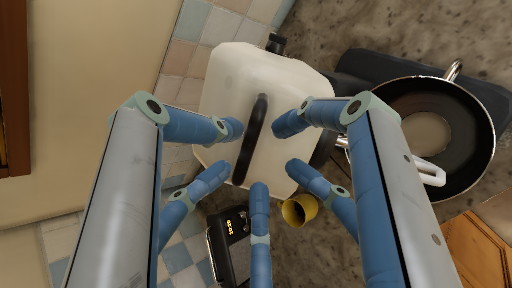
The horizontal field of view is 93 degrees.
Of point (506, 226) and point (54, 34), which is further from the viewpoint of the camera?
point (506, 226)

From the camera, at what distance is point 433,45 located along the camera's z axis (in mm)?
497

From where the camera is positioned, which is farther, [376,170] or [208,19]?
[208,19]

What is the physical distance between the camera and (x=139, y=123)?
0.07 m

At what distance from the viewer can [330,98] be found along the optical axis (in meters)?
0.11

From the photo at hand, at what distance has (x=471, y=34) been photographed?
1.501ft

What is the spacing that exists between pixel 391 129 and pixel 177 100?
72.5cm

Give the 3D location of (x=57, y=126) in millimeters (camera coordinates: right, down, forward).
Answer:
(-473, -42, 579)

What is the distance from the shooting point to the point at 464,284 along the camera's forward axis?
0.63 m

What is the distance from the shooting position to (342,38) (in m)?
0.62

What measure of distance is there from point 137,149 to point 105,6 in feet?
1.74

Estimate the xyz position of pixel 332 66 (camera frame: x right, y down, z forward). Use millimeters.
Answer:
(202, -205, 644)

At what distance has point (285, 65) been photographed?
0.22 metres

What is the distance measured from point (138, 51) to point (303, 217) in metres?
0.62

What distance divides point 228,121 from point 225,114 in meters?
0.07

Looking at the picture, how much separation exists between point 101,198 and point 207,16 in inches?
24.42

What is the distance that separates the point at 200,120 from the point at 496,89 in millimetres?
545

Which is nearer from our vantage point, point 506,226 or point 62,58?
point 62,58

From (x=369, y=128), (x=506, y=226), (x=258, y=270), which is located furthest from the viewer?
(x=506, y=226)

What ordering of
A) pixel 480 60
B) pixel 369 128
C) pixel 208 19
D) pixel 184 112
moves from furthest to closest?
pixel 208 19 > pixel 480 60 > pixel 184 112 > pixel 369 128

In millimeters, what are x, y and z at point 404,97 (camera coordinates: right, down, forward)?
(289, -90, 473)

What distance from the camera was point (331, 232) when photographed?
697 mm

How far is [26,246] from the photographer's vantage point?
2.406 feet
